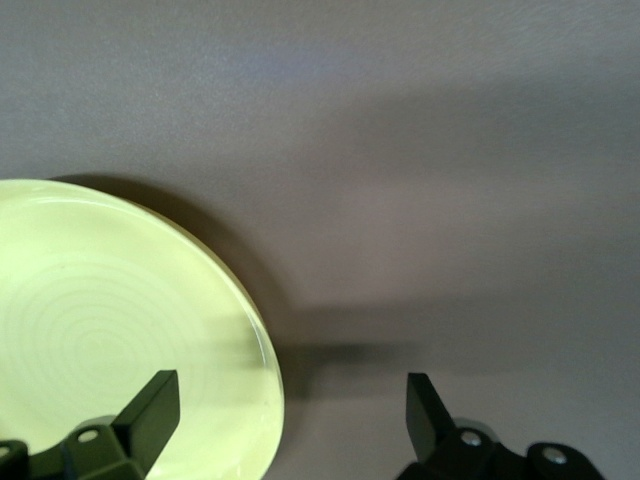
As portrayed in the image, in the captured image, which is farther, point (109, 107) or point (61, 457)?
point (109, 107)

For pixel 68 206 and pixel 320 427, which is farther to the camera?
pixel 320 427

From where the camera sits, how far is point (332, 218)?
0.502ft

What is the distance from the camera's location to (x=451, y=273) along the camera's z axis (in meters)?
0.156

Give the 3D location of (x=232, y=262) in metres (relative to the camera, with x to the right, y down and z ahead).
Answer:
(-0.038, 0.009, 0.163)

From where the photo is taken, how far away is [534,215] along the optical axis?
0.478 ft

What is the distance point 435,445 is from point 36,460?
11.0 centimetres

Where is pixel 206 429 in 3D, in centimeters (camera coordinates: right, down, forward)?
(-5.7, 9.3, 18.9)

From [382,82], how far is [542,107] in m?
0.056

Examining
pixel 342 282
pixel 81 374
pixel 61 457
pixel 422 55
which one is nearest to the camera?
pixel 61 457

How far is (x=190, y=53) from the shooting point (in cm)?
13.8

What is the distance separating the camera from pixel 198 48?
137mm

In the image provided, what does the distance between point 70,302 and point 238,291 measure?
8.3 centimetres

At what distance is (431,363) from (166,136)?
0.145 meters

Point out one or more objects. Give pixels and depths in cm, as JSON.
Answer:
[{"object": "yellow plate", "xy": [111, 330], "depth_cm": 17.5}]

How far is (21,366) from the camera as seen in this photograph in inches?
7.34

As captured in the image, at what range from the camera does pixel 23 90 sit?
5.80 inches

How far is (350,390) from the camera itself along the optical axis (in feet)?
0.588
